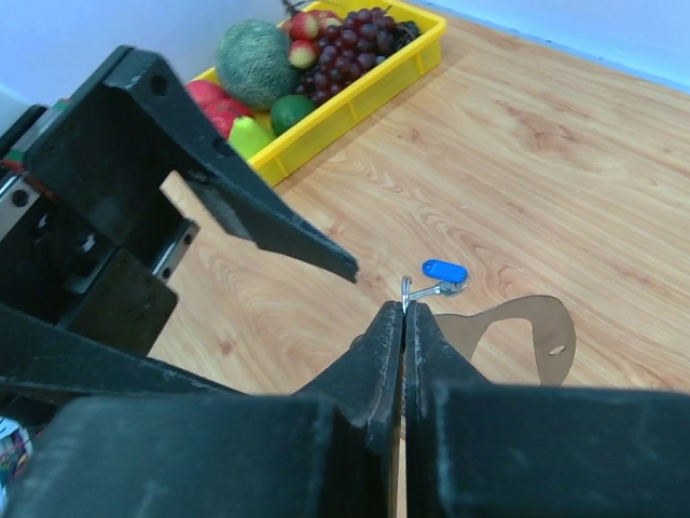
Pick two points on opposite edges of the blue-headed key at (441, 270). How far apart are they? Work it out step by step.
Actual size ≈ 4.8 cm
Endpoints: (423, 266), (467, 277)
Size in pixels = √((467 − 423)² + (277 − 266)²) = 45 px
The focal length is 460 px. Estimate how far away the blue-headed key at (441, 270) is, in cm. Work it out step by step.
Distance from the camera = focal length × actual size ÷ size in pixels = 460 × 4.8 ÷ 45 = 49.1 cm
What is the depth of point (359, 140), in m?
0.63
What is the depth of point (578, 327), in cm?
42.7
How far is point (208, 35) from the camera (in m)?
0.70
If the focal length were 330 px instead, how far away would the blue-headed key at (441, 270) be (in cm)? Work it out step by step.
Distance from the camera = focal length × actual size ÷ size in pixels = 330 × 4.8 ÷ 45 = 35.2 cm
